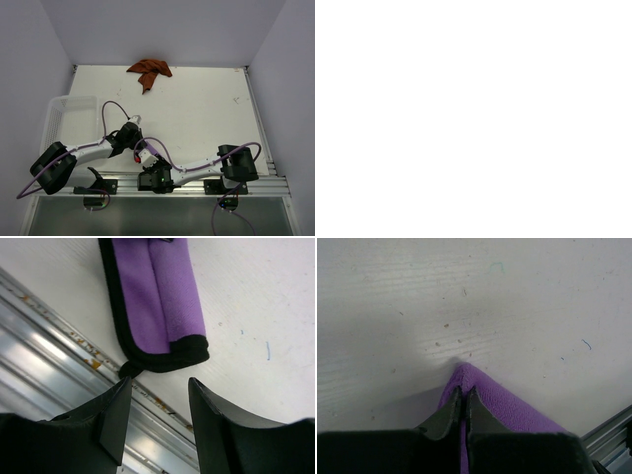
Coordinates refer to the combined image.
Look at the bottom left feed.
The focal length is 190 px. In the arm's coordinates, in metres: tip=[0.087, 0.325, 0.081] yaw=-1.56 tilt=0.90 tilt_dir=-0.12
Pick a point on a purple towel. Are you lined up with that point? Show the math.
Purple towel: pixel (160, 297)
Spot straight below the gripper: (150, 375)
Gap right in the picture: about 0.007 m
Gap up in the picture: about 0.080 m
Picture right, in the arm's axes = (cos(yaw), sin(yaw)) = (cos(-1.56), sin(-1.56)) = (0.011, -1.000)
Picture up, in the arm's axes = (-sin(yaw), cos(yaw)) = (1.000, 0.011)
Move = gap right * picture right + gap up * picture up = 0.007 * (0.011, -1.000) + 0.080 * (1.000, 0.011) = (0.080, -0.006) m
New position = tip + move = (0.087, 0.325) + (0.080, -0.006) = (0.167, 0.319) m
Length of the move = sqrt(0.080^2 + (-0.006)^2) = 0.080 m
Lined up (within 0.02 m)? 0.080 >= 0.02, so no
